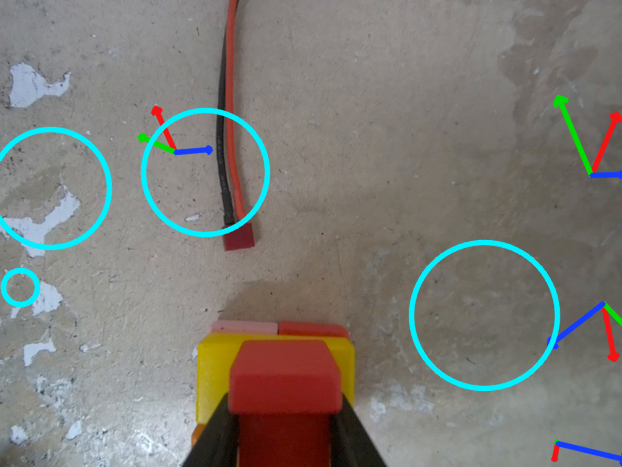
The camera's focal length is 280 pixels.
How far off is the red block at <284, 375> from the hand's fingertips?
2.8 centimeters.
